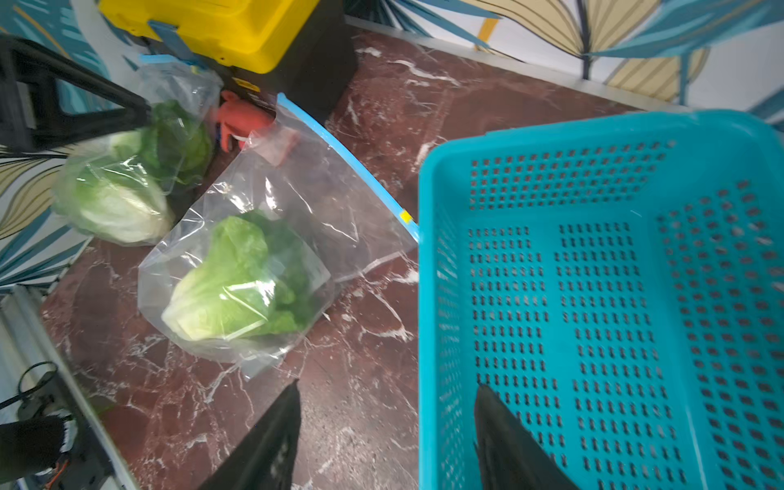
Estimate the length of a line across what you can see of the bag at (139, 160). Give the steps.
Real size ~ 26.8 cm
Edges: (93, 234), (197, 70)
Size in the image = sqrt((197 - 93)**2 + (234 - 70)**2) = 194 px
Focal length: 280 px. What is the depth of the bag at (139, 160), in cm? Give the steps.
Distance = focal length * real size / size in the image = 280 * 26.8 / 194 = 38.7 cm
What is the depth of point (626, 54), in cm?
33.8
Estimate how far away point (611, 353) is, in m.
0.274
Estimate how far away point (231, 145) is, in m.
0.473
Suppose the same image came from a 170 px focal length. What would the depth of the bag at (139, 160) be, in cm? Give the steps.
Distance = focal length * real size / size in the image = 170 * 26.8 / 194 = 23.5 cm
